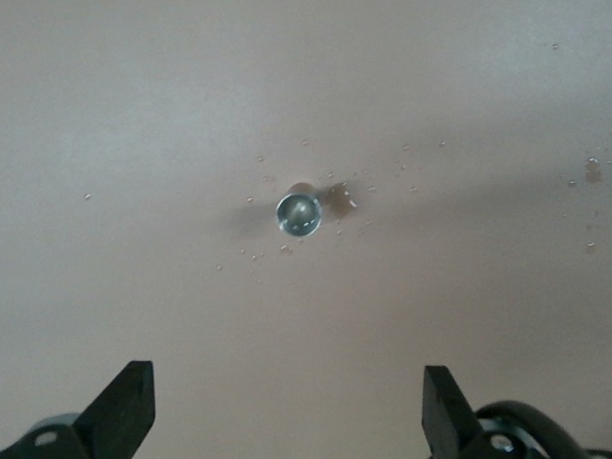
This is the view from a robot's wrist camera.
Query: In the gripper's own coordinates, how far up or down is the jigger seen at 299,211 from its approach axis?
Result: 0.036 meters up
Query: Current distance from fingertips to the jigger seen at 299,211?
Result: around 0.343 meters
